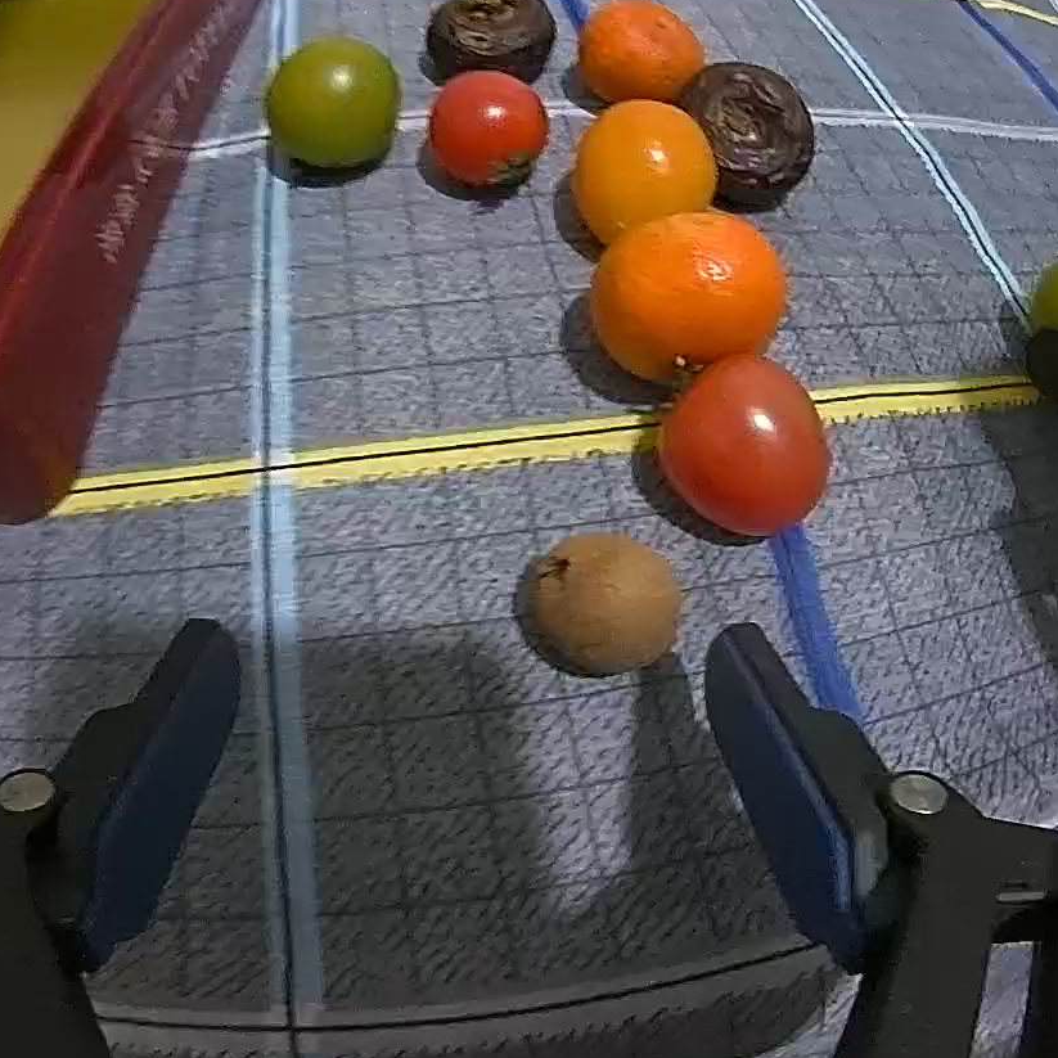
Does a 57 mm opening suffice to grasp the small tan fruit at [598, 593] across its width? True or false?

True

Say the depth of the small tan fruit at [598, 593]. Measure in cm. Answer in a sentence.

The camera is separated from the small tan fruit at [598, 593] by 12.2 cm.

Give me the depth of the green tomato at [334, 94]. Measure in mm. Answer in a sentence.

The camera sees the green tomato at [334, 94] at a depth of 181 mm.

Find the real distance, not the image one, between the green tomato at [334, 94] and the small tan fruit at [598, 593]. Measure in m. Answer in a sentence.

From the green tomato at [334, 94] to the small tan fruit at [598, 593] it is 0.134 m.

